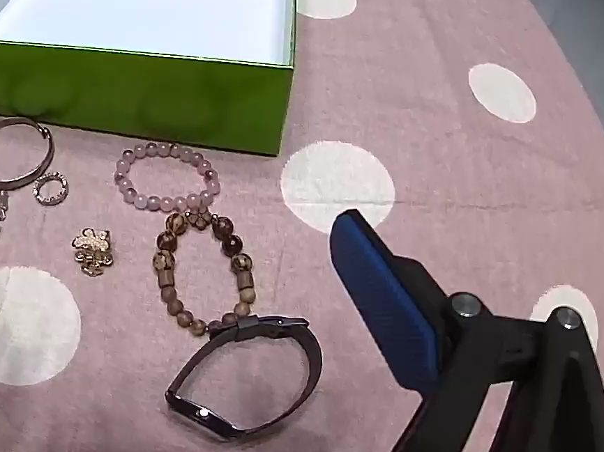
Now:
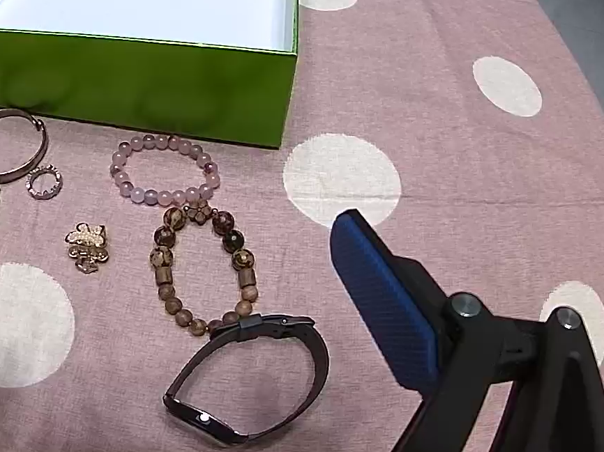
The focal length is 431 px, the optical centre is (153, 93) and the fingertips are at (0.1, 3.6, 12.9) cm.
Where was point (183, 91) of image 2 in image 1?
[182, 101]
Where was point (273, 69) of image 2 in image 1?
[269, 81]
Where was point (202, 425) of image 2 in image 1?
[202, 420]
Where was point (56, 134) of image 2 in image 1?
[61, 141]
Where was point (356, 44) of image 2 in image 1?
[353, 51]
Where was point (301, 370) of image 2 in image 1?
[297, 369]
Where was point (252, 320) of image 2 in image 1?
[249, 321]
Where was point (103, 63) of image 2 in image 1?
[105, 74]
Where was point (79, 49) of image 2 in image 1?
[82, 60]
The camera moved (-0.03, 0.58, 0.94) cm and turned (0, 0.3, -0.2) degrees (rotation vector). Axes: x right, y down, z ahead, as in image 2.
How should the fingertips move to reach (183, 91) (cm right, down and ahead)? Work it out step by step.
In image 1: (182, 101)
Lens distortion: small
Corrected for the turn = (182, 101) rotated by (0, -0.3, 0.2) degrees = (180, 101)
Parallax in y = 101 - 91 = 10 px
Pixels from centre = 101 - 93 = 8 px
Depth = (focal length * move down - pixels from centre * move ahead) / parallax = (431 * 0.58 - 8 * 0.94) / 10 = (249.98 - 7.52) / 10 = 242.46 / 10 = 24.2 cm
Right of the camera = (x - centre x) * depth / focal length = (183 - 153) * 24.2 / 431 = 1.7 cm
Down from the camera = (y - centre y) * depth / focal length = (91 - 93) * 24.2 / 431 = -0.1 cm
Offset = (right, down, depth) - fingertips = (1.7, -0.1, 24.2) - (0.1, 3.6, 12.9) = (1.6, -3.7, 11.3) cm
If I closed now, would that point be between the fingertips? no
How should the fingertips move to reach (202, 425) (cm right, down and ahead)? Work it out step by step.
In image 1: (202, 420)
Lens distortion: too large to triangulate
Estimated depth ~ 12.5 cm
Right of the camera ~ 1.8 cm
Down from the camera ~ 12.5 cm
Offset = (right, down, depth) - fingertips = (1.8, 12.5, 12.5) - (0.1, 3.6, 12.9) = (1.7, 8.9, -0.4) cm
If I closed now, would that point be between the fingertips? no
